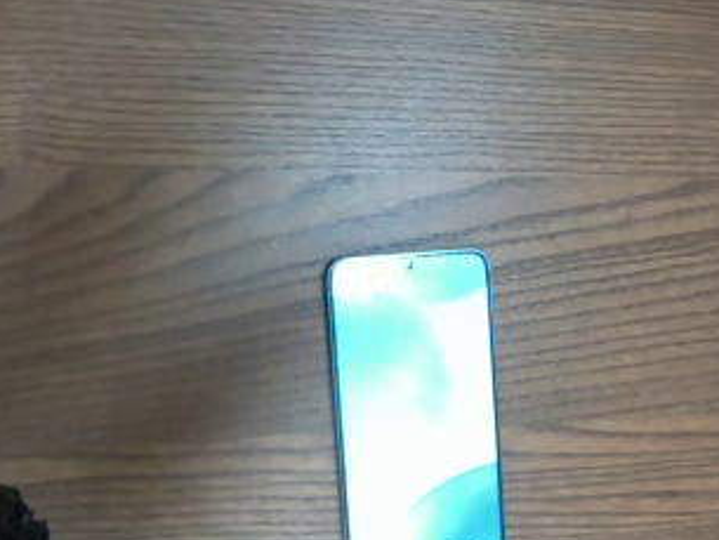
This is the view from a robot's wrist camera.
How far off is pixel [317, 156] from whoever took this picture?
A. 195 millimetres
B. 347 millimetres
B

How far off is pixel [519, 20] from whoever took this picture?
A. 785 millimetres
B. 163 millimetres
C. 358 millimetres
C

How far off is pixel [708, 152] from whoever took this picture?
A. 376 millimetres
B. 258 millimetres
A

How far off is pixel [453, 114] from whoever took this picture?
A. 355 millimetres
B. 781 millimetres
A

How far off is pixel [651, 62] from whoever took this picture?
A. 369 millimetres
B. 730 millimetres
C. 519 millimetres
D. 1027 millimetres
A

